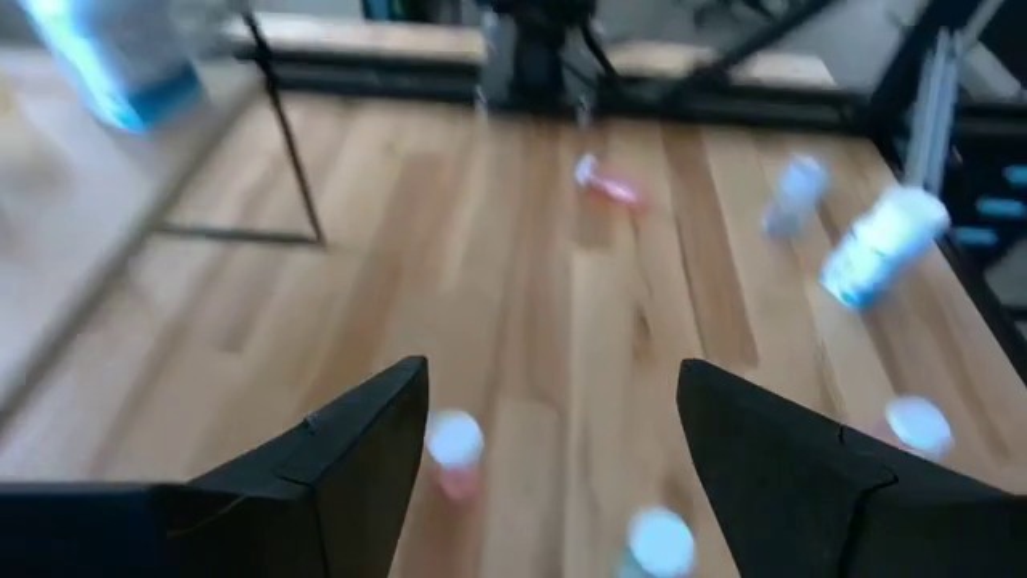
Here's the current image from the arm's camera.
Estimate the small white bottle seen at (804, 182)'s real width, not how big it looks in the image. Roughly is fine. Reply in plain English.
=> The small white bottle seen at (804, 182) has a width of 0.04m.
